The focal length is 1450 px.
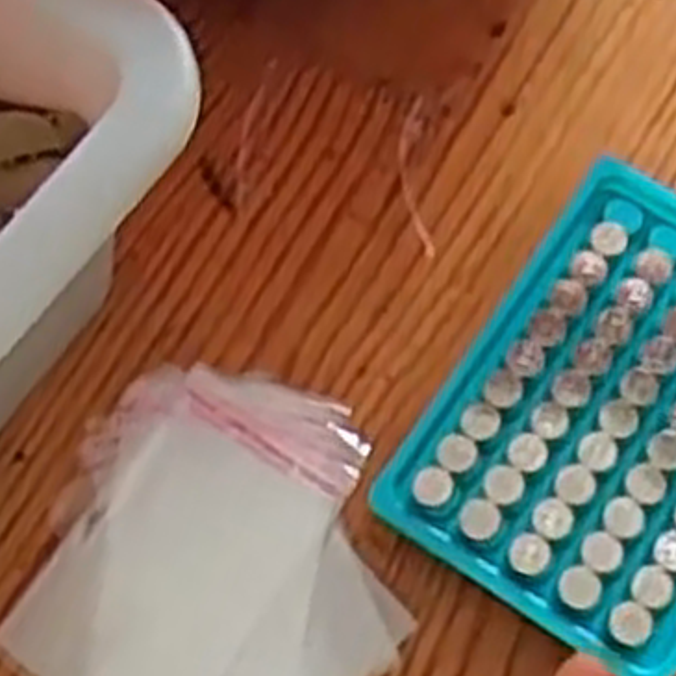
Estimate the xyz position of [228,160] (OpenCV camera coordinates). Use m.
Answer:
(-0.036, -0.058, 0.472)

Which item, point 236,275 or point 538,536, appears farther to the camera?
point 236,275

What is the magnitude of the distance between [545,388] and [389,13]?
0.144m

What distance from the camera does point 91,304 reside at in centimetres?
46.3

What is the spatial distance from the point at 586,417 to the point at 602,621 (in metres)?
0.057

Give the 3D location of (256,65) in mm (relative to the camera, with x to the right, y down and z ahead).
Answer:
(-27, -91, 480)

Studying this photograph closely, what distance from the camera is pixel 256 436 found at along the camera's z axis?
44.1cm

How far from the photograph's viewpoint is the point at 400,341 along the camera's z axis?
452mm

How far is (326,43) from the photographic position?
0.483 meters

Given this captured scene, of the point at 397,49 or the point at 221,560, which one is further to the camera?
the point at 397,49

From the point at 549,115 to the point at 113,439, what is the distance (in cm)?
17.5

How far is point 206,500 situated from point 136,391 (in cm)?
4.0

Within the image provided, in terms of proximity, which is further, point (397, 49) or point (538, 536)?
point (397, 49)

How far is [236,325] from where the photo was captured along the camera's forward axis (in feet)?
1.489

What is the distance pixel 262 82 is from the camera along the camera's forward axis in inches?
18.88

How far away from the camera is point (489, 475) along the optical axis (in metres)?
0.418

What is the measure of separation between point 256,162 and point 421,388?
3.64 inches

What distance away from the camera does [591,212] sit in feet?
1.463

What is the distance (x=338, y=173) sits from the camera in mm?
468

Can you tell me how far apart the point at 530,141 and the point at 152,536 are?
17.3cm

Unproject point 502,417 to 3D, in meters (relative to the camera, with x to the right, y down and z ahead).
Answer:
(0.048, 0.022, 0.426)
